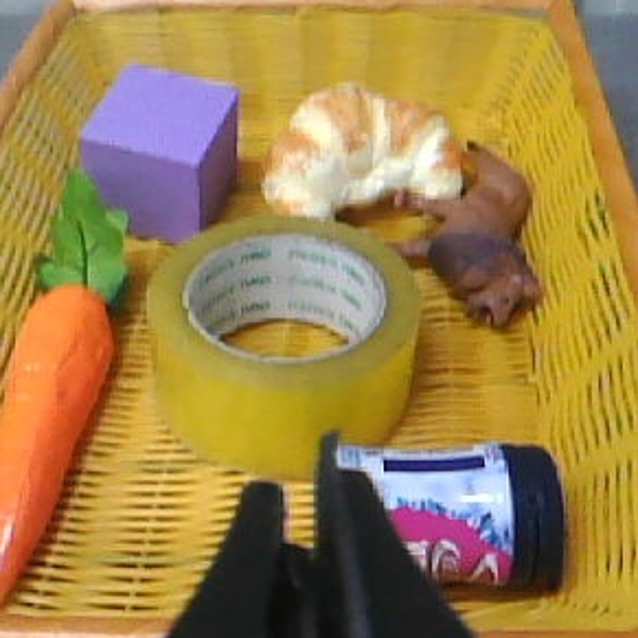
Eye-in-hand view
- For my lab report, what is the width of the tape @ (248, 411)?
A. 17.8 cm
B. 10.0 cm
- B. 10.0 cm
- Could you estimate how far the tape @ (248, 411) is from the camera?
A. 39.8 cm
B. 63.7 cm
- A. 39.8 cm
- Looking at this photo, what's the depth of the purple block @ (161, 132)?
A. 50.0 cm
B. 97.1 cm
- A. 50.0 cm
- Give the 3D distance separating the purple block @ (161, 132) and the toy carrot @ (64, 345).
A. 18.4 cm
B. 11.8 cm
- B. 11.8 cm
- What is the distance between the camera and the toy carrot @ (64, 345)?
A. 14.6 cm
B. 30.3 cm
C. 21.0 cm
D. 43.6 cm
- D. 43.6 cm
